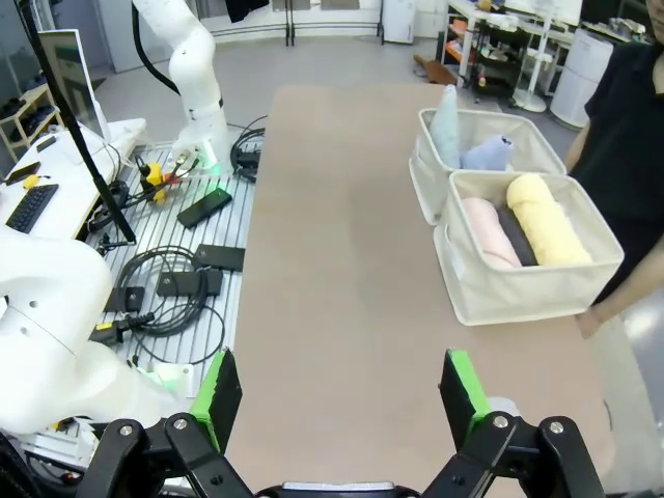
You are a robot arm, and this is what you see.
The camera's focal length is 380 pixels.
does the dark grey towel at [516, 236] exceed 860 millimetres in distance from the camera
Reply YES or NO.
NO.
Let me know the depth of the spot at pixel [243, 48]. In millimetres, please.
Approximately 3725 millimetres.
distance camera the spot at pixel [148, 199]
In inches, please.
Somewhere near 38.2 inches.
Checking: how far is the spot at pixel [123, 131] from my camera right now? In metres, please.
I'd estimate 1.135 metres.
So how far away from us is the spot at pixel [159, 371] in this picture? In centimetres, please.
I'd say 66.5 centimetres.
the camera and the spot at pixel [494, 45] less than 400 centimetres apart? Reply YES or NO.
YES.
